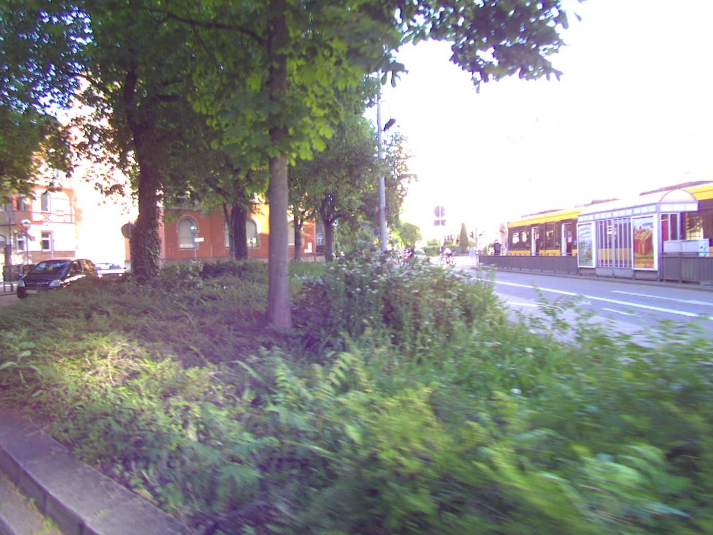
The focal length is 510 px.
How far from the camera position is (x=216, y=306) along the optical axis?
6884mm

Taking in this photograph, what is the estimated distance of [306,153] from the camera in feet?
19.8

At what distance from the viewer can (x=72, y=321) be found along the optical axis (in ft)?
18.9

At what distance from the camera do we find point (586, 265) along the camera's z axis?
71.5 ft

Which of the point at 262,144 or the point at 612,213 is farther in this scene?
the point at 612,213

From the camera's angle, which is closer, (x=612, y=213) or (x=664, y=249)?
(x=664, y=249)

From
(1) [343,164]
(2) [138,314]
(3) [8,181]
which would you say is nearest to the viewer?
(2) [138,314]

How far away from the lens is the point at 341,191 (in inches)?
580

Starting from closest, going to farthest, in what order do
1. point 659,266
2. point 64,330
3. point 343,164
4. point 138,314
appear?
point 64,330, point 138,314, point 343,164, point 659,266

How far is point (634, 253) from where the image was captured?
60.7ft

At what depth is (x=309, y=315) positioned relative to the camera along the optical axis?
6.02m

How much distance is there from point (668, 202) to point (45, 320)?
59.2 feet

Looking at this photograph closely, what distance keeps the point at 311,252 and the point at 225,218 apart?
1136 cm

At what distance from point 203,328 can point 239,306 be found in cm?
78

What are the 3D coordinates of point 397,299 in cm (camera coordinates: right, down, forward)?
(49, 37, 619)

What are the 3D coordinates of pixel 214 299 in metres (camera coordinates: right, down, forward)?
(-2.20, 0.48, 7.85)

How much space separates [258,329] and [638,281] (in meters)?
15.5

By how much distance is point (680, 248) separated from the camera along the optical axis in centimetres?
1638

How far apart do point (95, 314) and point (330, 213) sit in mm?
24434

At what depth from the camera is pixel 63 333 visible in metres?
5.22

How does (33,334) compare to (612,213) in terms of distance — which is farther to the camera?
(612,213)

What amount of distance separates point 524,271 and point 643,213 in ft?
32.6

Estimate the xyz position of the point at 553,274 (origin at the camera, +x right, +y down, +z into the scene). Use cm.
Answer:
(902, 31, 2376)
